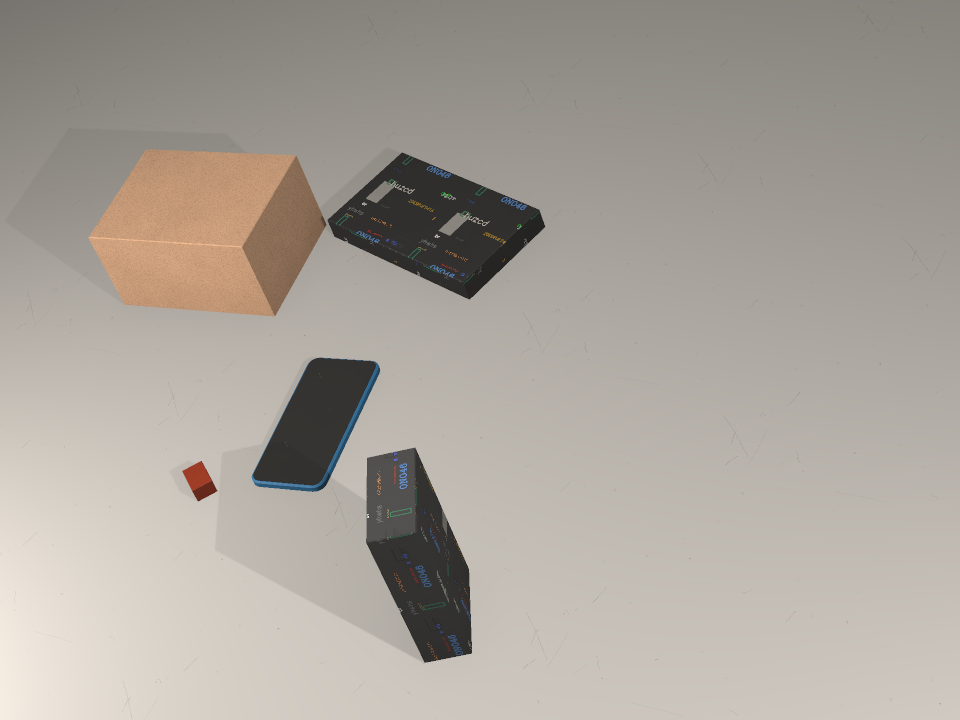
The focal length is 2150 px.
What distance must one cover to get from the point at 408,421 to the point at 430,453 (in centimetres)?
4.9

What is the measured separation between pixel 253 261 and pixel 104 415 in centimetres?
20.6

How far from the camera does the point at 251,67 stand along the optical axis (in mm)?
2404

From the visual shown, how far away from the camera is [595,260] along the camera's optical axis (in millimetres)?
2027

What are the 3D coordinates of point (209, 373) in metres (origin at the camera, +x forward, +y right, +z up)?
(2.066, -0.259, -0.013)

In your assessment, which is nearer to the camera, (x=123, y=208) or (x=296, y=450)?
(x=296, y=450)

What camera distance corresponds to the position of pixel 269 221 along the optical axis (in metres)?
2.073

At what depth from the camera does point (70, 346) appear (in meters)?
2.151

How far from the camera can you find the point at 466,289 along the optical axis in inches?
79.82

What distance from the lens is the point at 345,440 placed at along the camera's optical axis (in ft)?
6.379

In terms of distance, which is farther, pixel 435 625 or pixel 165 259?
pixel 165 259

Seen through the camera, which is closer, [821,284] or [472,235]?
[821,284]

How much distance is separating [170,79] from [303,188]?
1.251ft

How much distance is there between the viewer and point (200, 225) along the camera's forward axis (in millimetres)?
2072

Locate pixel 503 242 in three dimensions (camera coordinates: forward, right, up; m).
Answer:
(2.043, 0.022, 0.111)

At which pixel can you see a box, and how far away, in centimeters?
(418, 555), 165.3 centimeters

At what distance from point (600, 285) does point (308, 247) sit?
31.9cm

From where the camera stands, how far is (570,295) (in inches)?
78.86
